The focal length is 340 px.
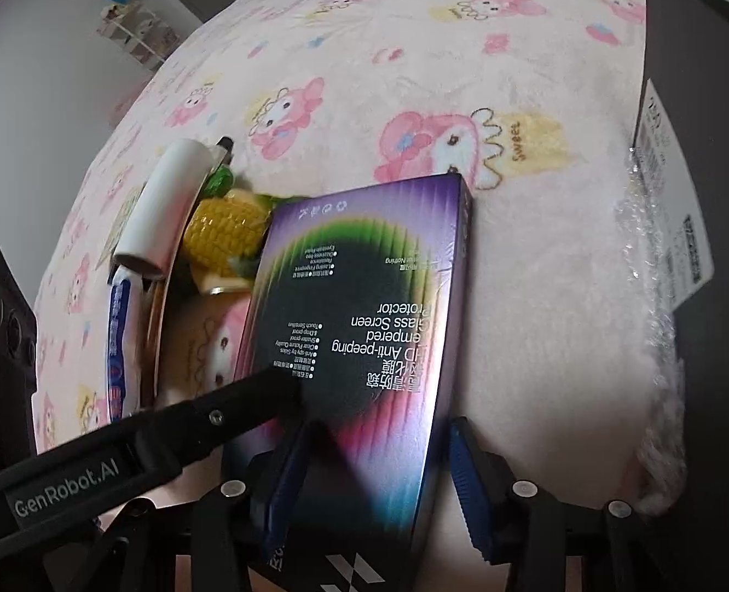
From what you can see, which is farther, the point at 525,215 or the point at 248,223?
the point at 248,223

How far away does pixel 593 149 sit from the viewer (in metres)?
0.124

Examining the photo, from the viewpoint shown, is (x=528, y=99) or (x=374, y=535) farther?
(x=528, y=99)

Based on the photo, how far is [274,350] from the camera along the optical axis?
0.481ft

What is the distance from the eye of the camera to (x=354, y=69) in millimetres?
222

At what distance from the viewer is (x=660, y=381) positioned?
0.269ft

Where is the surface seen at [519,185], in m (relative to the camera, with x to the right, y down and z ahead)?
(0.067, -0.051, 0.132)

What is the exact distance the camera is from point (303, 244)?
0.160 metres

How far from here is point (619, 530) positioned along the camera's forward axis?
0.159 ft

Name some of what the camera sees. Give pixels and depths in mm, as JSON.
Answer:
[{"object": "pink cartoon-print blanket", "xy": [536, 302], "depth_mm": 114}]

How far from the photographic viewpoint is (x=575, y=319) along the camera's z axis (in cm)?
10.6

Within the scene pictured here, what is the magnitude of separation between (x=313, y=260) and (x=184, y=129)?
327 mm

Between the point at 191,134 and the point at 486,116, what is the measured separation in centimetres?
32.2

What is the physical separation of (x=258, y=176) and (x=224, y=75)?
26.2 cm

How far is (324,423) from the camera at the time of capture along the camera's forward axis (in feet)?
0.403

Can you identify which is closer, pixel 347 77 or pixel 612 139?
pixel 612 139

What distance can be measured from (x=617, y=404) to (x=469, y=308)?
0.068 meters

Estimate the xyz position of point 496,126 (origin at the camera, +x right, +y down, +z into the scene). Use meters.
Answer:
(0.066, -0.089, 0.148)
